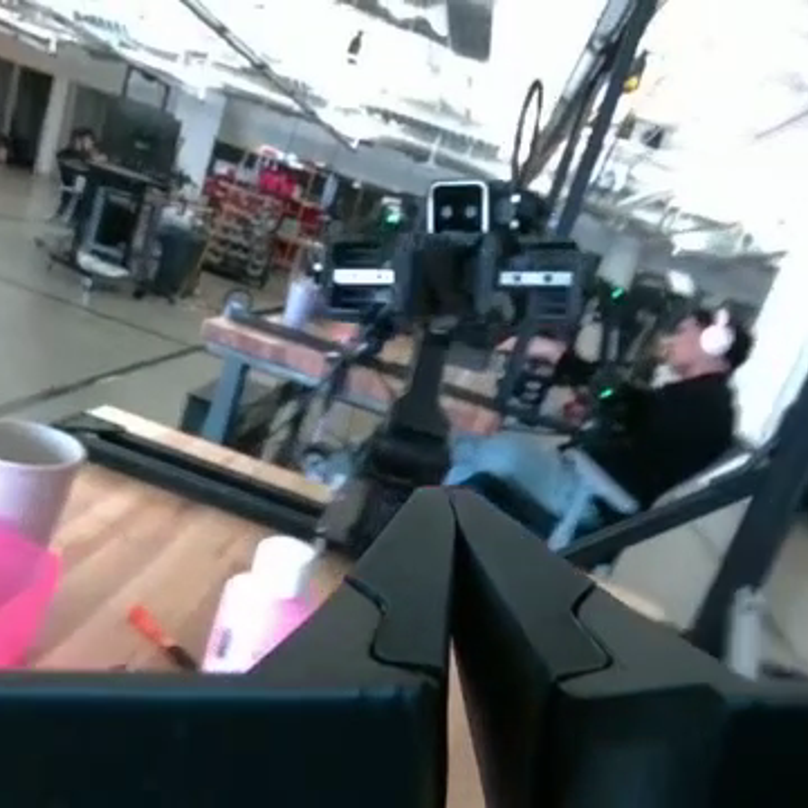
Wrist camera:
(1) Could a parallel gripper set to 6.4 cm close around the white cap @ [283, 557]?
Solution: Yes
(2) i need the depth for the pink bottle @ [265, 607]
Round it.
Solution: 37 cm
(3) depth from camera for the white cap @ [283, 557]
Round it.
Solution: 38 cm
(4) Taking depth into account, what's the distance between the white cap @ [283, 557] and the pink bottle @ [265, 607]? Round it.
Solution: 3 cm
